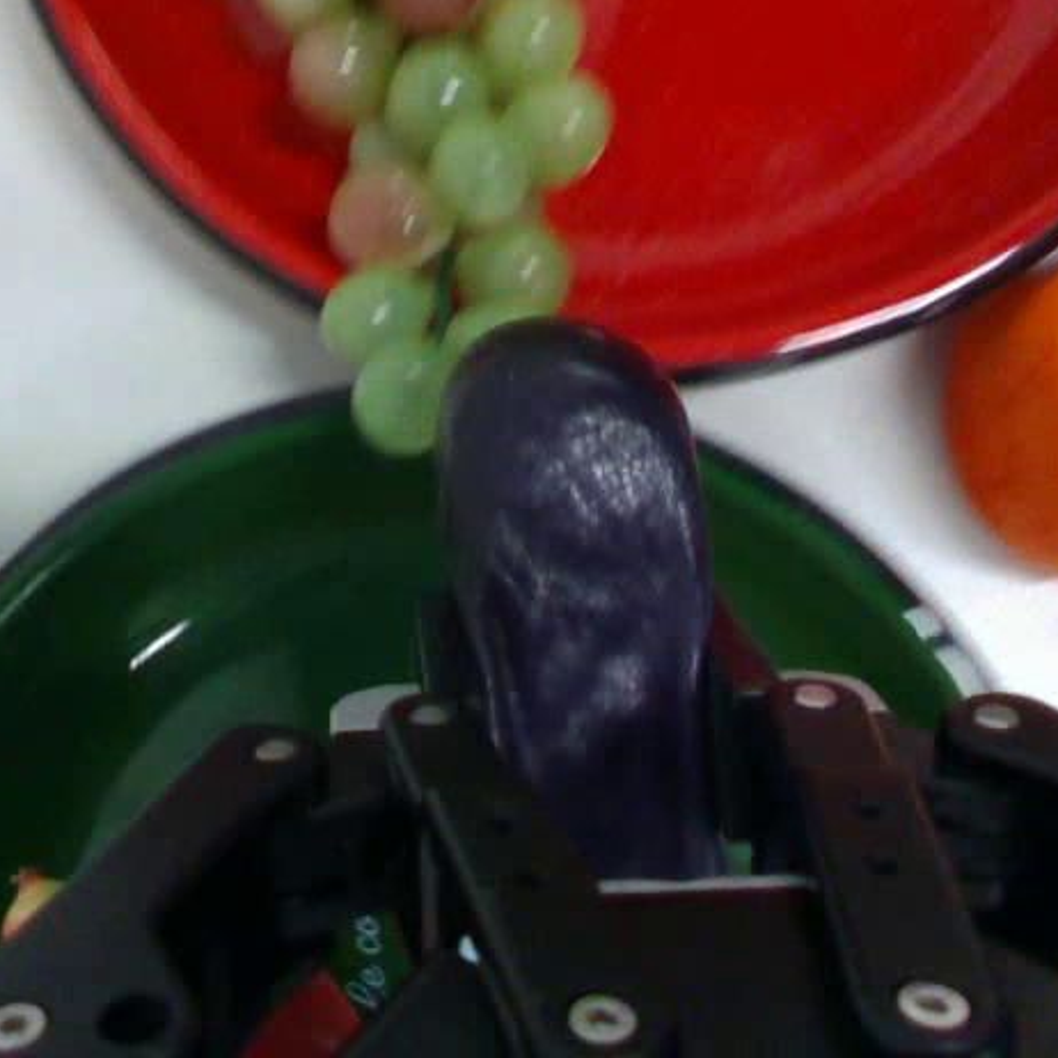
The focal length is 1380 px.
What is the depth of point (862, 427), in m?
0.27
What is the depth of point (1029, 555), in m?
0.26
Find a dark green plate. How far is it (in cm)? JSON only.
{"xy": [234, 582], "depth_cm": 26.6}
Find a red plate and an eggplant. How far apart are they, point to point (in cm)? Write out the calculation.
Red plate: at (843, 152), depth ≈ 26.6 cm
Eggplant: at (569, 472), depth ≈ 17.0 cm
Gap in the image plane ≈ 9.2 cm
Depth gap = 26.6 − 17.0 = 9.6 cm
Distance = √(gap in the image plane² + depth gap²) = √(9.2² + 9.6²) = 13.3 cm
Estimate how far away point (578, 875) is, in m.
0.11
